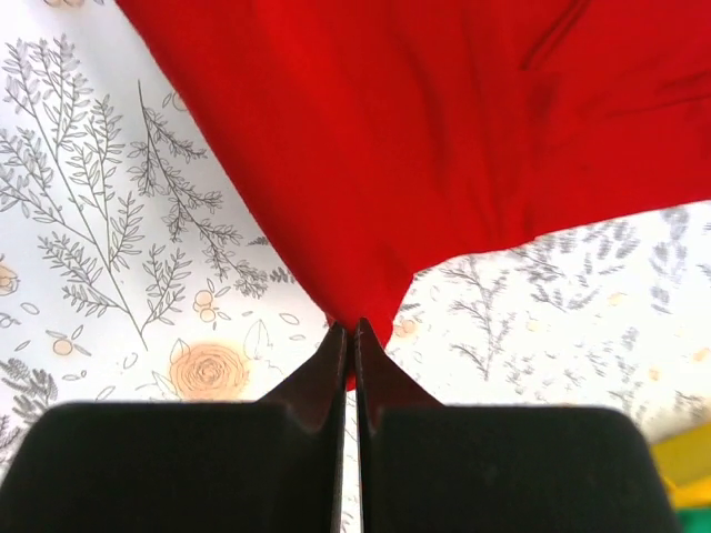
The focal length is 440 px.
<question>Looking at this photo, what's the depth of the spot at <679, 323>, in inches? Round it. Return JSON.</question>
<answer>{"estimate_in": 13}</answer>
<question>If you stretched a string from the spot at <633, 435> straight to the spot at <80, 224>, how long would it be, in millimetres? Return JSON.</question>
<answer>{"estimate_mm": 242}</answer>
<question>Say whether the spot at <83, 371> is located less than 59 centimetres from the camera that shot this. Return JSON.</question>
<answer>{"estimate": true}</answer>
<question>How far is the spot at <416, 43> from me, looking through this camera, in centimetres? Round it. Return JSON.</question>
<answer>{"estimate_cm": 21}</answer>
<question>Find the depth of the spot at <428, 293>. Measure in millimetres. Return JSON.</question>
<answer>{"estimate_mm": 274}</answer>
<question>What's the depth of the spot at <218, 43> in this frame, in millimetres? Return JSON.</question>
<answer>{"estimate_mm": 196}</answer>
